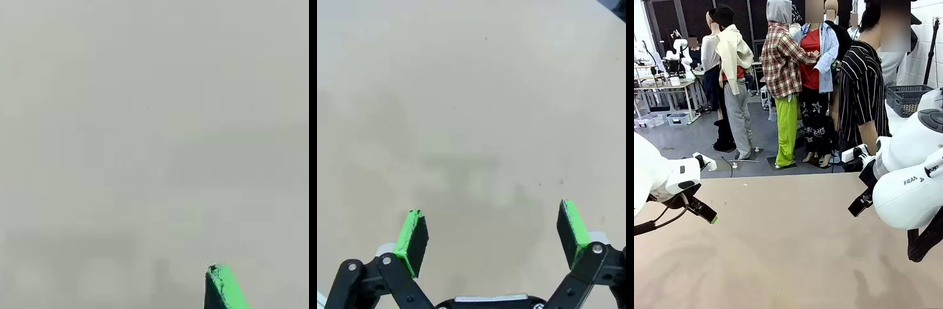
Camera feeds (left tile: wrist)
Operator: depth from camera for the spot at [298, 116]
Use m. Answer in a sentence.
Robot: Seen from the camera, the spot at [298, 116] lies at a depth of 0.259 m.
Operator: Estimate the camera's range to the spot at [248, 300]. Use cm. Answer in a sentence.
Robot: The spot at [248, 300] appears at a camera distance of 23.9 cm.
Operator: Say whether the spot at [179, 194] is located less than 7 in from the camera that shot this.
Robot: No
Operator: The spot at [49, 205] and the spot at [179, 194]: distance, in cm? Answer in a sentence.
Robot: The direct distance between the spot at [49, 205] and the spot at [179, 194] works out to 8.1 cm.
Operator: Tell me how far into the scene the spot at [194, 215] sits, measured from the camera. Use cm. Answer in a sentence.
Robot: Relative to the camera, the spot at [194, 215] sits at a depth of 24.7 cm.
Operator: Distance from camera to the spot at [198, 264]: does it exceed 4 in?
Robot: Yes
